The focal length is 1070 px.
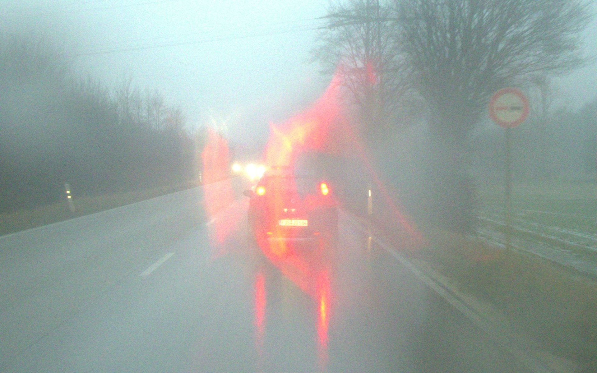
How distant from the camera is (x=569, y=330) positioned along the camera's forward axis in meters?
9.97

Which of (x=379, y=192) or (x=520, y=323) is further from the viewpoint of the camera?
(x=379, y=192)

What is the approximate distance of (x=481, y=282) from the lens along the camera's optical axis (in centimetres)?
1495

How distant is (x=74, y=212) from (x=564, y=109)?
2044 cm

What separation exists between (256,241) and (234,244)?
0.38 metres

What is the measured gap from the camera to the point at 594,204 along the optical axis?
1521 cm

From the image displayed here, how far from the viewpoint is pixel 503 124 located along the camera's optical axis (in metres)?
15.4

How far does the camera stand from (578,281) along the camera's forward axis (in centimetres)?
1263

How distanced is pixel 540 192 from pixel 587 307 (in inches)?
161

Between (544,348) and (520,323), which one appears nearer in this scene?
(544,348)

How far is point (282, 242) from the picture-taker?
1839cm

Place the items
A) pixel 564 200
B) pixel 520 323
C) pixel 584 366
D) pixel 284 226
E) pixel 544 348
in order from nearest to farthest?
1. pixel 584 366
2. pixel 544 348
3. pixel 520 323
4. pixel 564 200
5. pixel 284 226

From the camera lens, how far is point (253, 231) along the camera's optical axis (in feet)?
60.0

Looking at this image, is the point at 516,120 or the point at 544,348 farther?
the point at 516,120

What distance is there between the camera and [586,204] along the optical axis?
50.0 ft

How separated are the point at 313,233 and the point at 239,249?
130 cm

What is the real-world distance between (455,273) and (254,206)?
4.25m

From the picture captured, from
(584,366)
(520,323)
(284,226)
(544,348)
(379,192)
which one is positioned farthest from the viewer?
(379,192)

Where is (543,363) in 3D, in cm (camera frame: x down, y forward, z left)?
(148, 875, -203)

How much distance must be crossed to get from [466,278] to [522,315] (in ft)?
11.6

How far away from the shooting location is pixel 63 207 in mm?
32280

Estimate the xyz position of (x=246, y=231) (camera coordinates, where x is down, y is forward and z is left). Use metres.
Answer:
(0.84, 18.33, 0.86)

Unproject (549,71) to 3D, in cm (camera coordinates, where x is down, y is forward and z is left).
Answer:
(-158, 1529, -363)
